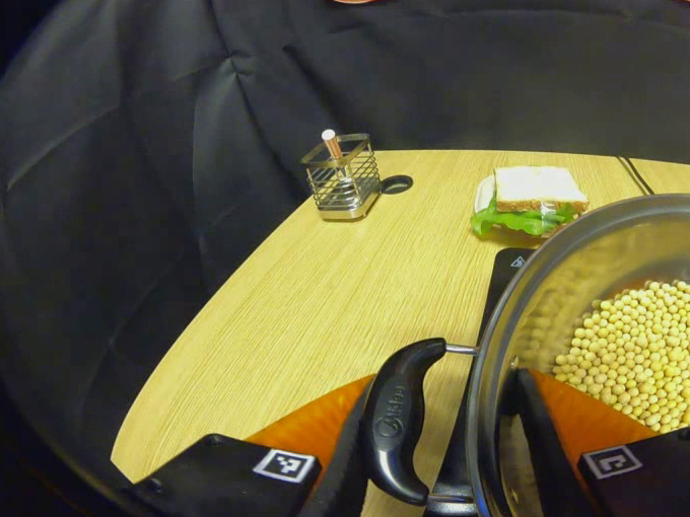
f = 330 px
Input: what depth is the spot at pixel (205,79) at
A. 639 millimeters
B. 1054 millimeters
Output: A.
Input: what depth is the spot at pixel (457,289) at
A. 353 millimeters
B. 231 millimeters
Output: A.
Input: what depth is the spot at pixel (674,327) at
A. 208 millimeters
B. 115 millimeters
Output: B.
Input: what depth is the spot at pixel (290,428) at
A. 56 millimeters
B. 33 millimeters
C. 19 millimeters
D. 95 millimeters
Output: D.
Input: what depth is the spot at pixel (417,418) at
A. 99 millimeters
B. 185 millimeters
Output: A.
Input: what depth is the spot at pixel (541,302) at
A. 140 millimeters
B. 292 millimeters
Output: A.
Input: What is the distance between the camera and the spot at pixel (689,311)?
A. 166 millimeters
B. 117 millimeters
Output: B.
